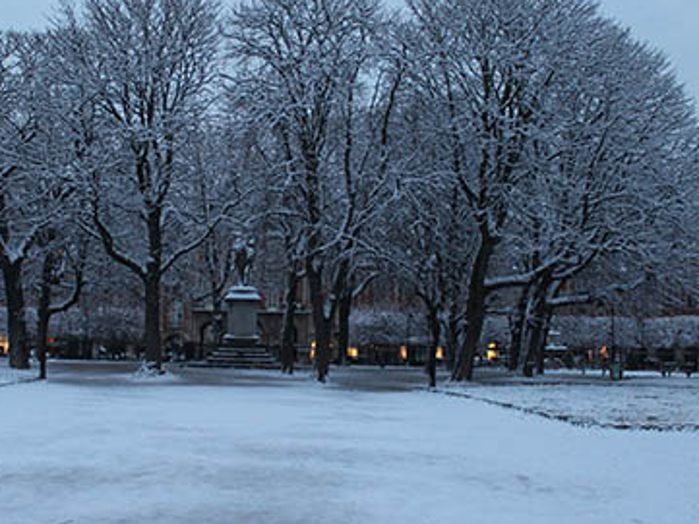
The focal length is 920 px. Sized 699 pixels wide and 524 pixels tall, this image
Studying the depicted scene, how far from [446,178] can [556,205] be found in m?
4.59

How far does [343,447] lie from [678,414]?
1060 centimetres

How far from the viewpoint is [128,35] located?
36495 mm

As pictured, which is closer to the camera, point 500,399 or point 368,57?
point 500,399

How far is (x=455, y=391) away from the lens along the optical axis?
101ft

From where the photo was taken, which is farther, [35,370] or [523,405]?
[35,370]

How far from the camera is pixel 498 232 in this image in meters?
35.8

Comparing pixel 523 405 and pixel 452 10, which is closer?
pixel 523 405

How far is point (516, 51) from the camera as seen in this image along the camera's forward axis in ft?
115

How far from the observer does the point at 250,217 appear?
40643mm

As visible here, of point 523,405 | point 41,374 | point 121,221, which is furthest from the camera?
point 121,221

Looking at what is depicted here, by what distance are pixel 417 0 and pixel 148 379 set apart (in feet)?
62.6

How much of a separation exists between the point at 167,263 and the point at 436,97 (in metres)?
13.5

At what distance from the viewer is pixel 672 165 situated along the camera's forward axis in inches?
1536

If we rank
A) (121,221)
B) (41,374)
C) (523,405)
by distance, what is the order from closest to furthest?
1. (523,405)
2. (41,374)
3. (121,221)

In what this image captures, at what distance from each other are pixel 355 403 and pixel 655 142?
18.5 m

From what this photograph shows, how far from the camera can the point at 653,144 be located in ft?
121

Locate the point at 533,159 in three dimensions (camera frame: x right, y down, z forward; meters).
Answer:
(6.88, -3.87, 35.11)

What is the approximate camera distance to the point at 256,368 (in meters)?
51.3

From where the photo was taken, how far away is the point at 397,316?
262 ft

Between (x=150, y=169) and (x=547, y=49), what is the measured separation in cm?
1645

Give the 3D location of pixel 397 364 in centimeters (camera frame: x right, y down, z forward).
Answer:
(389, 833, 7546)

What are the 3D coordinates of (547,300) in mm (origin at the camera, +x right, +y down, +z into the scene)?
(9637, 1885, 46060)
